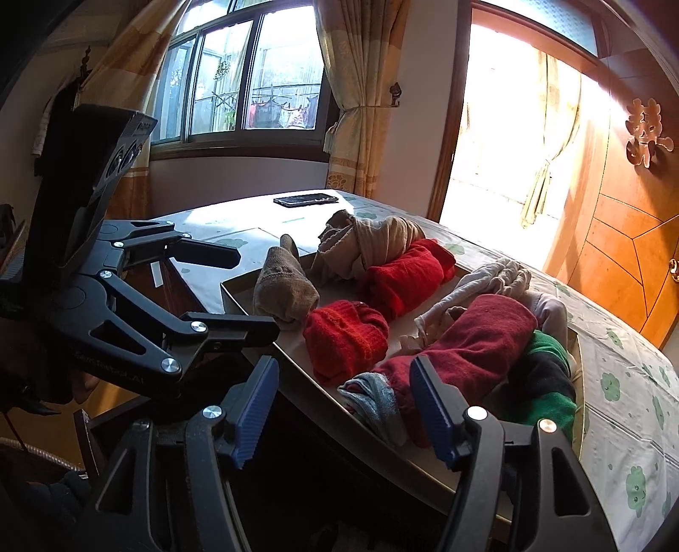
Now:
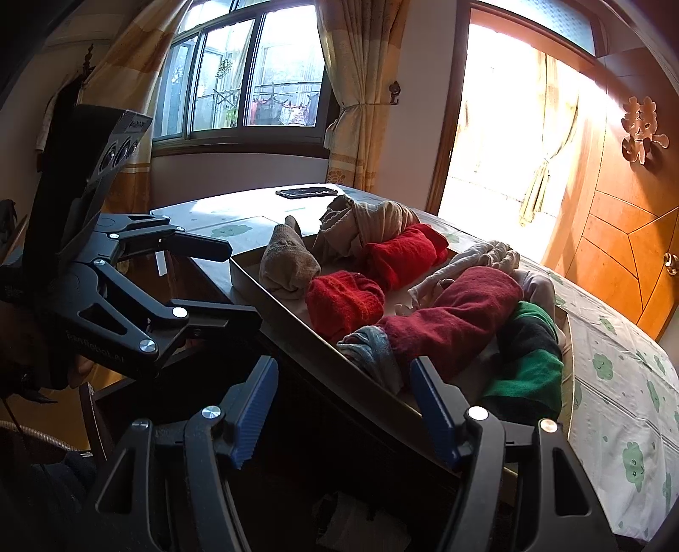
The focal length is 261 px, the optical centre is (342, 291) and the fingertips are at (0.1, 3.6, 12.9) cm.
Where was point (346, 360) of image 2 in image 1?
[347, 413]
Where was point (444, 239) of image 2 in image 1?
[451, 254]
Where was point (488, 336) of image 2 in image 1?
[501, 379]
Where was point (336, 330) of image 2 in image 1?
[337, 372]
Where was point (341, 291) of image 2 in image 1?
[342, 328]
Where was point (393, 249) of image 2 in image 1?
[398, 272]
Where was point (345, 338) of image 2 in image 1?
[346, 383]
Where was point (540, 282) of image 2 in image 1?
[554, 308]
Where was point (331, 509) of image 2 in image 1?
[331, 541]
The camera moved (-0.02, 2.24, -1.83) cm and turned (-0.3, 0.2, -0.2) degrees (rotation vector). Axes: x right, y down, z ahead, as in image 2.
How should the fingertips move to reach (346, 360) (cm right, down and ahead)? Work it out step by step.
In image 1: (347, 413)
Lens distortion: too large to triangulate
Estimated depth ≈ 13.7 cm
Right of the camera = (x - centre x) * depth / focal length = (346 - 342) * 13.7 / 261 = 0.2 cm
Down from the camera = (y - centre y) * depth / focal length = (360 - 291) * 13.7 / 261 = 3.6 cm
From the fingertips = (right, down, depth) - fingertips = (0.2, 3.6, 13.7) - (0.1, 3.6, 12.9) = (0.1, 0.0, 0.8) cm
If I closed now, would that point be between the fingertips? maybe
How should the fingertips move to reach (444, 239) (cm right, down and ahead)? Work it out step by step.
In image 1: (451, 254)
Lens distortion: too large to triangulate
Estimated depth ≈ 29.5 cm
Right of the camera ≈ 12.5 cm
Down from the camera ≈ -6.4 cm
From the fingertips = (right, down, depth) - fingertips = (12.5, -6.4, 29.5) - (0.1, 3.6, 12.9) = (12.4, -10.0, 16.6) cm
If I closed now, would that point be between the fingertips? no
